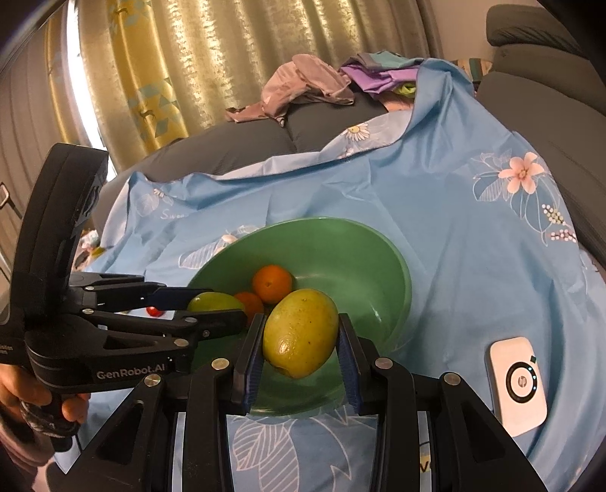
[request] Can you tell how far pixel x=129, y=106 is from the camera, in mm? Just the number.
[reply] 704
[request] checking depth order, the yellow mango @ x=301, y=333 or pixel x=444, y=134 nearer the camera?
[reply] yellow mango @ x=301, y=333
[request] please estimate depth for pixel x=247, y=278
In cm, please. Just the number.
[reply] 27.3
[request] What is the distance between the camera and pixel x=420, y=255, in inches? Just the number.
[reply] 10.9
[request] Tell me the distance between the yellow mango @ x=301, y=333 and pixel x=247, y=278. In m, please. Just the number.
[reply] 0.191
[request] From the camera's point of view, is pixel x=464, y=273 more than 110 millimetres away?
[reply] yes
